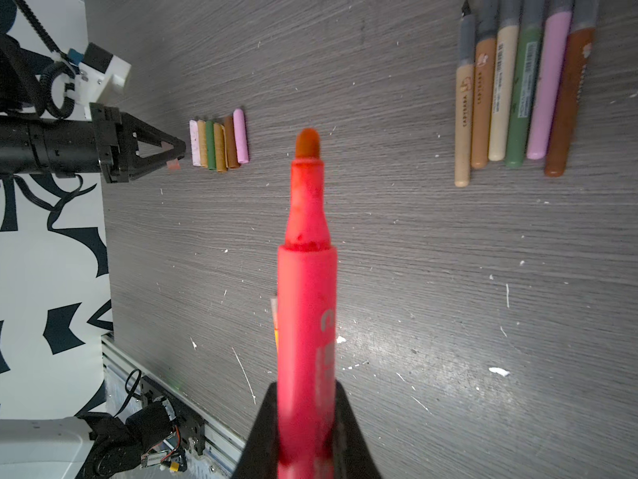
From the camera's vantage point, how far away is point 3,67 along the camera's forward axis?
0.813 ft

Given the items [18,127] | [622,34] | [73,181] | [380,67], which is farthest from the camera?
[73,181]

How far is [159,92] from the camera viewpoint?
41.5 cm

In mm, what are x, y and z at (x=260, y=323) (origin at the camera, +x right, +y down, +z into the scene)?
(-78, 103, 348)

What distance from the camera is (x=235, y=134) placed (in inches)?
12.71

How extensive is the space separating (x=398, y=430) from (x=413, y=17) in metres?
0.344

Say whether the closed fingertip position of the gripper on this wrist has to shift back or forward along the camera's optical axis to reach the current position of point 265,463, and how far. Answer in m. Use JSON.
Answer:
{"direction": "back", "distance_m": 0.036}

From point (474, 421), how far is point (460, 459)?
0.124 feet

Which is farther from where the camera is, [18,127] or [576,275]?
[18,127]

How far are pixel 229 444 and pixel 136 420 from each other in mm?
172

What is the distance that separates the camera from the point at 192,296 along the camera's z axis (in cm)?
42.2

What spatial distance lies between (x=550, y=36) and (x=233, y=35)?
31.2 centimetres

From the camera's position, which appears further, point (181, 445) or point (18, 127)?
point (181, 445)

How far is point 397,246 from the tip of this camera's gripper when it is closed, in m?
0.177

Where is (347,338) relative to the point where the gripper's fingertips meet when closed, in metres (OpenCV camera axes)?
(0.035, 0.046, 0.188)

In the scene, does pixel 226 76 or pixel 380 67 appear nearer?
pixel 380 67

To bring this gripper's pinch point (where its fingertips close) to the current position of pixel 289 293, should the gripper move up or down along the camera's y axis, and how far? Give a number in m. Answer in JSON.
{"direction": "up", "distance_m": 0.039}

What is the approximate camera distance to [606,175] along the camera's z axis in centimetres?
17.7

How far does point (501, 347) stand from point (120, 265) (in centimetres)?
65.7

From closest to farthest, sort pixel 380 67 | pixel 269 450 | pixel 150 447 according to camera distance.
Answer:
pixel 269 450
pixel 380 67
pixel 150 447

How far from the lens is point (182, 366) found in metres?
0.458

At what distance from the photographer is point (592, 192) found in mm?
180

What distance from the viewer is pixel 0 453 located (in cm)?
28.9

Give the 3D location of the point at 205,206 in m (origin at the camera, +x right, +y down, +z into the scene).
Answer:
(-0.167, -0.044, 0.383)

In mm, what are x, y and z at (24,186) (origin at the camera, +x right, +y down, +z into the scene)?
(-556, -95, 477)

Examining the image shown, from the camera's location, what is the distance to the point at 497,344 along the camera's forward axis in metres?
0.215

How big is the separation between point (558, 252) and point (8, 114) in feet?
1.675
